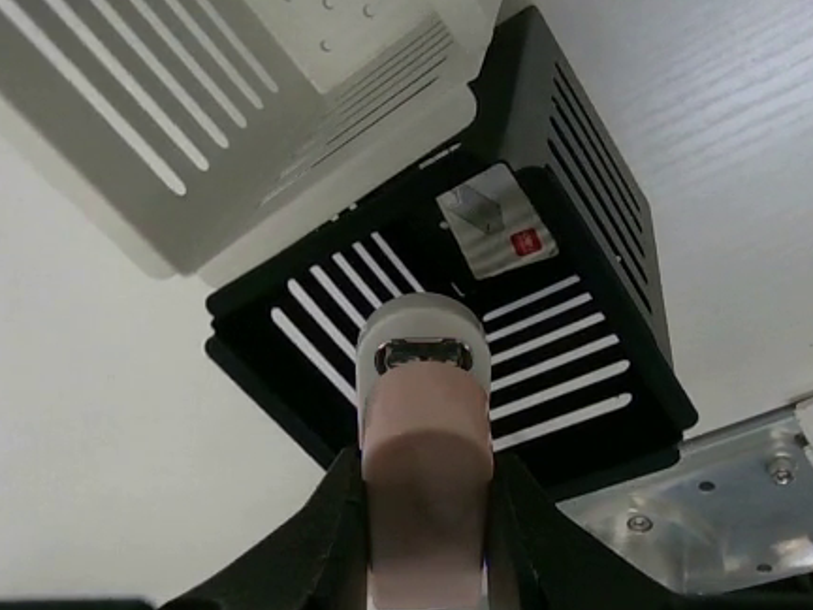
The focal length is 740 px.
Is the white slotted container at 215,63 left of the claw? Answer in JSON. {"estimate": true}
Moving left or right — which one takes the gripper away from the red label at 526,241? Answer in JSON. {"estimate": "left"}
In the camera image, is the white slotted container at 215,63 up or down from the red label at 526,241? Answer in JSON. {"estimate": "up"}
